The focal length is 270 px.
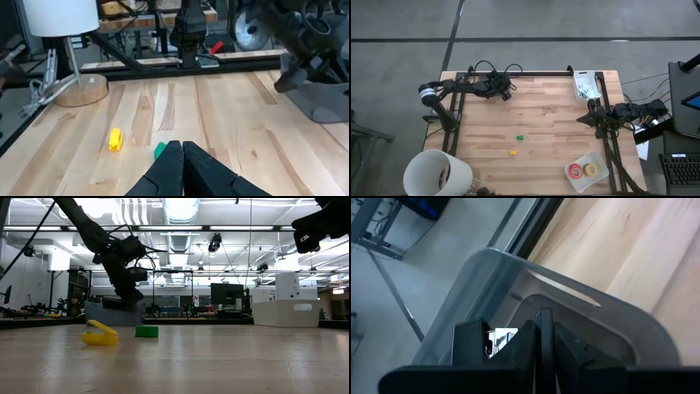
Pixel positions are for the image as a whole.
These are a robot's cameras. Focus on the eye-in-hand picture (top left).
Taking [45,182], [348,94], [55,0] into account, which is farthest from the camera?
[55,0]

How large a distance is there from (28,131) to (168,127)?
0.294m

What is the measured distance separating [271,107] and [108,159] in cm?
35.0

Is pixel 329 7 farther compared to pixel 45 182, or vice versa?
pixel 329 7

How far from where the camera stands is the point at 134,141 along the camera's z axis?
0.501m

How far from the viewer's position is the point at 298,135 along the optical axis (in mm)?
486

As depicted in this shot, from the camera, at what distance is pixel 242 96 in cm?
64.0

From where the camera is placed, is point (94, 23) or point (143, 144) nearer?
point (143, 144)

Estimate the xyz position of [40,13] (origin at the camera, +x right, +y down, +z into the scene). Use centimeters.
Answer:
(-28.1, -17.7, 56.6)

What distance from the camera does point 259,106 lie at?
23.33 inches

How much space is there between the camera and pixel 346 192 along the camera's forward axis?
36.3 cm

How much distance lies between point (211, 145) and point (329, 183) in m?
0.180

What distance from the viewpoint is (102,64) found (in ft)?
2.909

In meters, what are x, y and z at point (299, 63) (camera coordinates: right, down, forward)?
(0.219, -0.061, 0.495)

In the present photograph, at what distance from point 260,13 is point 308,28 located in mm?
80

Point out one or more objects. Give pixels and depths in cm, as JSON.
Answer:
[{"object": "grey bin", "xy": [344, 98], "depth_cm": 49.0}]

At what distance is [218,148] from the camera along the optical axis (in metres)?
0.467

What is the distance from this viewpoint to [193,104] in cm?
61.7
